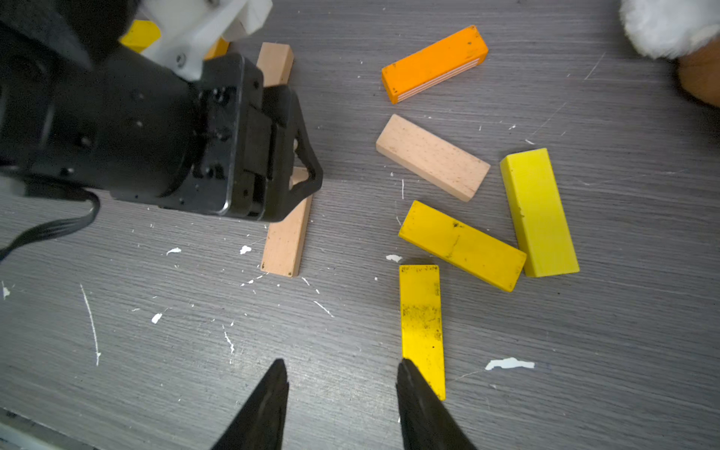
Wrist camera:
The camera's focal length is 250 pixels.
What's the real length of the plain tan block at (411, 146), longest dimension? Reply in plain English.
I'd say 3.5 inches.
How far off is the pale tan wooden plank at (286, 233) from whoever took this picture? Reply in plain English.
Somewhere near 8.5 inches.
